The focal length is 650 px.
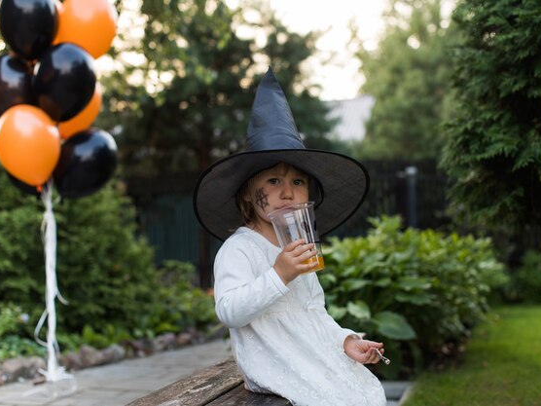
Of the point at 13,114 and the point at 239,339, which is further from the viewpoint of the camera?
the point at 13,114

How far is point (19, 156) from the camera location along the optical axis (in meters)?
4.37

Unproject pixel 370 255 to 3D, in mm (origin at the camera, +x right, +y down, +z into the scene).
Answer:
(790, 416, 5100)

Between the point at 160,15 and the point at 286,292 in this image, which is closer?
the point at 286,292

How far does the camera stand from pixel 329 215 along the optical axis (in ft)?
8.84

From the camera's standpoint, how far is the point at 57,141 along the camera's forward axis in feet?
15.1

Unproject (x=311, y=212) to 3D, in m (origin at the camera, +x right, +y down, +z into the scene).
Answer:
(0.13, 0.03, 2.07)

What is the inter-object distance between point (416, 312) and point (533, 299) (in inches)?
209

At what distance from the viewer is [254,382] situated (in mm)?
2245

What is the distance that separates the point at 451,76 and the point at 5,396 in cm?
358

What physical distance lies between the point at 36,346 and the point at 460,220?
378 centimetres

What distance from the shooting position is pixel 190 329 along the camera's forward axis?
23.5 ft

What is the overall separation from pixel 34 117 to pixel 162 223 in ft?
24.0

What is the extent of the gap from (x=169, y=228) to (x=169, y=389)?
30.6 ft

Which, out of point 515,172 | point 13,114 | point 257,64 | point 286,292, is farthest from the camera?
point 257,64

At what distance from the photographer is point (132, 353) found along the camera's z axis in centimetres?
620

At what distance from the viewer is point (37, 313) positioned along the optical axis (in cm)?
579

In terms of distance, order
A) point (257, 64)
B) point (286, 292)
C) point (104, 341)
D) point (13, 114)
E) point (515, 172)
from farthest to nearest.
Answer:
point (257, 64), point (104, 341), point (13, 114), point (515, 172), point (286, 292)

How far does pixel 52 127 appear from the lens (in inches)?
178

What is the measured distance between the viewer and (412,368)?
193 inches

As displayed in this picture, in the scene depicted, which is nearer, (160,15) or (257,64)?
(160,15)

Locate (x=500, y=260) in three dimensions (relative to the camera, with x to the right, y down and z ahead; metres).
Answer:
(3.55, 0.88, 9.90)

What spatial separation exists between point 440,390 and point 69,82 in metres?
3.20
